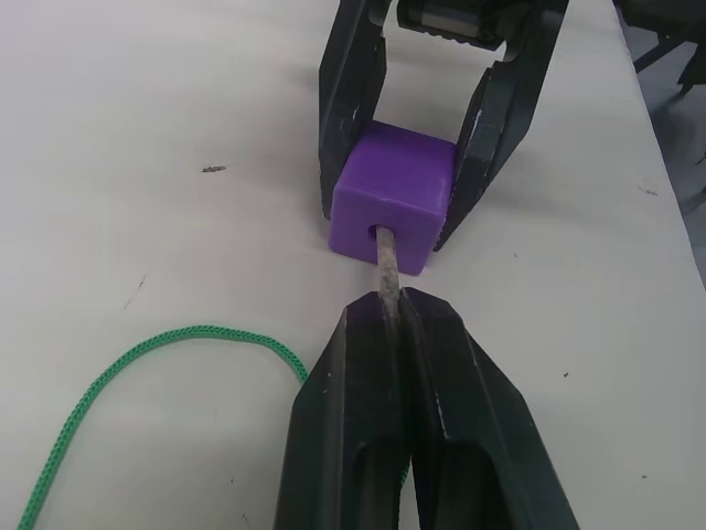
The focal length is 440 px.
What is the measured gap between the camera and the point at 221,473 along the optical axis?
0.102m

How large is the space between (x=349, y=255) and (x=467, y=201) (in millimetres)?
40

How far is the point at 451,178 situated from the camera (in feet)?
0.430

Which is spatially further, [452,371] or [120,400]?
[120,400]

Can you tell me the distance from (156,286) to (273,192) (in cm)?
4.9

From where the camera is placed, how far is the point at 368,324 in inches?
3.01

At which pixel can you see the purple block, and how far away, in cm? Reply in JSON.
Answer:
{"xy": [393, 197], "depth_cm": 12.3}

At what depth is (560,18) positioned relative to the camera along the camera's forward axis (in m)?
0.119

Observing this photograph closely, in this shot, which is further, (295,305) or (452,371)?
(295,305)

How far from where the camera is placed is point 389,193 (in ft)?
0.405

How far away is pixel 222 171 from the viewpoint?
15.5 centimetres

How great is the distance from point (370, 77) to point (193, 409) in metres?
0.105

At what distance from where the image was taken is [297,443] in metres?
0.062

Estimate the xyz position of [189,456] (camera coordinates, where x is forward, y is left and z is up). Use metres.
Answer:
(0.103, 0.039, -0.046)

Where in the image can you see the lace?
[113,371]

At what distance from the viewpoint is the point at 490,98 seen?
11.9 cm

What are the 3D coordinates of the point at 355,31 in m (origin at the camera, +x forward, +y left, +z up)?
(0.129, -0.001, 0.069)

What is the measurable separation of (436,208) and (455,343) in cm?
6.0
